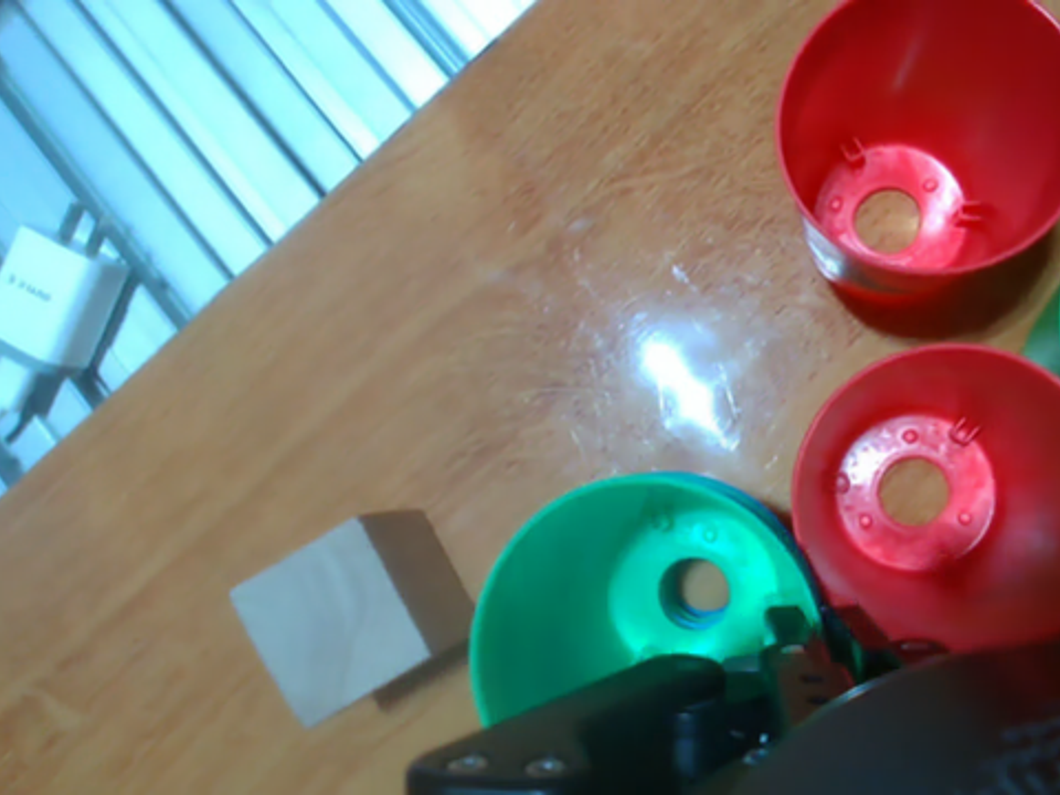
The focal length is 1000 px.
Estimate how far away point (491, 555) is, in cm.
34.9
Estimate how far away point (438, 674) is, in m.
0.348
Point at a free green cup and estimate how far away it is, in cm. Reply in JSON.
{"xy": [619, 608], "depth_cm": 29.1}
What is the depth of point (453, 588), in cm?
34.0
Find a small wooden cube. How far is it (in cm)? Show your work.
Position in the image: (358, 608)
Edges: (264, 659), (446, 559)
Size in the image = √((446 - 264)² + (659 - 559)²) = 208 px
Real size ≈ 6.4 cm
Depth = focal length × real size / size in the image = 1000 × 6.4 / 208 = 30.8 cm
